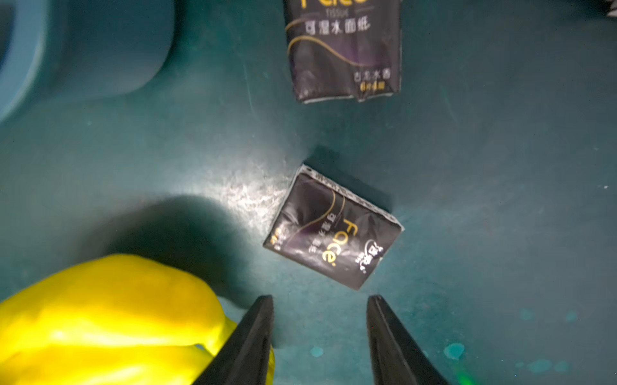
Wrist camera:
**Question:** The black pack at (344,35): still ahead of the fingertips after they advance 1 in in the direction they face? Yes or no?
**Answer:** Yes.

**Question:** Left or right: where is the black pack at (344,35) relative to the jaws?
**Answer:** Right.

**Question:** How far should the fingers shift up or down, in the wrist frame, to be in line with the black pack at (344,35)?
**Answer:** 4.0 in up.

